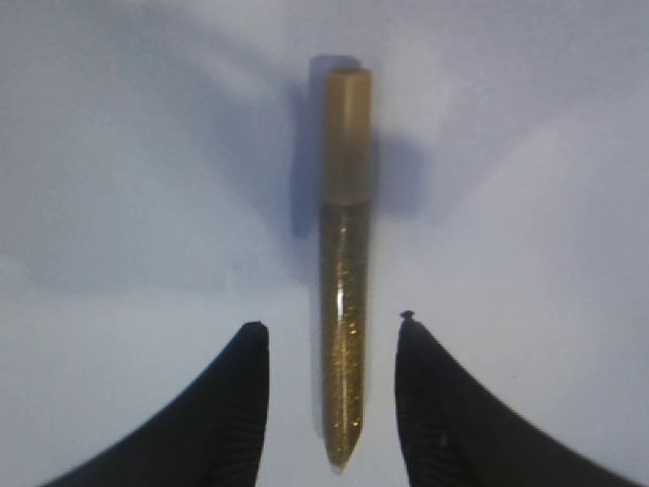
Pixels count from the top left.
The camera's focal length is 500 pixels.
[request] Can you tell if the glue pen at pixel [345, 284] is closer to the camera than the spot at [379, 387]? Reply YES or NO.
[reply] YES
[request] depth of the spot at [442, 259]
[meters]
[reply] 0.151 meters
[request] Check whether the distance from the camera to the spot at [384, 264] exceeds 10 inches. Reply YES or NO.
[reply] NO
